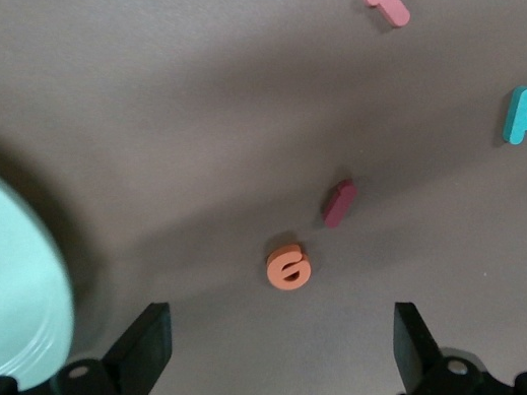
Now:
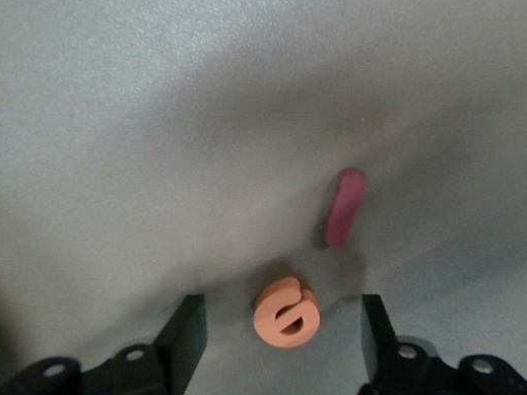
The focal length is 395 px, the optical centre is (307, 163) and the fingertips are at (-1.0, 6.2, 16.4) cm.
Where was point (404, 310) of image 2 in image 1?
[363, 274]
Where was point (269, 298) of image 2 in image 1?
[279, 257]
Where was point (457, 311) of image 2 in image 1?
[397, 279]
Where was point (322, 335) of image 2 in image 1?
[309, 284]
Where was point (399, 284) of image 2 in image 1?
[364, 258]
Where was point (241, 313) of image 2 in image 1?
[257, 264]
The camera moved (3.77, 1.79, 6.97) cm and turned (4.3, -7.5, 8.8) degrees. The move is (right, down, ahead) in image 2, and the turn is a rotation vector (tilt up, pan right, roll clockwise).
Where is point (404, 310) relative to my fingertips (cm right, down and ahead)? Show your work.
Match in image 1: (363, 274)
Lens distortion: small
Without the rotation = (363, 274) rotated by (-4.3, 7.5, -8.8) degrees = (439, 296)
Disparity in x = 439 − 404 = 35 px
Pixels from centre = 439 − 307 = 132 px
Depth = (focal length × move right − pixels from centre × move ahead) / disparity = (395 × 3.77 − 132 × 6.97) / 35 = (1489.15 − 920.04) / 35 = 569.11 / 35 = 16.3 cm
Right of the camera = (x − centre x) × depth / focal length = (404 − 307) × 16.3 / 395 = 4.0 cm
Down from the camera = (y − centre y) × depth / focal length = (310 − 163) × 16.3 / 395 = 6.1 cm
From the fingertips = (right, down, depth) − fingertips = (4.0, 6.1, 16.3) − (-1.0, 6.2, 16.4) = (5.0, -0.1, -0.1) cm
Between the fingers? no
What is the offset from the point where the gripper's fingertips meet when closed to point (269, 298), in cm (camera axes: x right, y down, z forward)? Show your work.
Match in image 1: (279, 257)
Lens distortion: small
Without the rotation = (279, 257) rotated by (-4.3, 7.5, -8.8) degrees = (348, 288)
Disparity in x = 348 − 269 = 79 px
Pixels from centre = 348 − 307 = 41 px
Depth = (focal length × move right − pixels from centre × move ahead) / disparity = (395 × 3.77 − 41 × 6.97) / 79 = (1489.15 − 285.77) / 79 = 1203.38 / 79 = 15.2 cm
Right of the camera = (x − centre x) × depth / focal length = (269 − 307) × 15.2 / 395 = -1.5 cm
Down from the camera = (y − centre y) × depth / focal length = (298 − 163) × 15.2 / 395 = 5.2 cm
From the fingertips = (right, down, depth) − fingertips = (-1.5, 5.2, 15.2) − (-1.0, 6.2, 16.4) = (-0.5, -1.0, -1.2) cm
Between the fingers? maybe
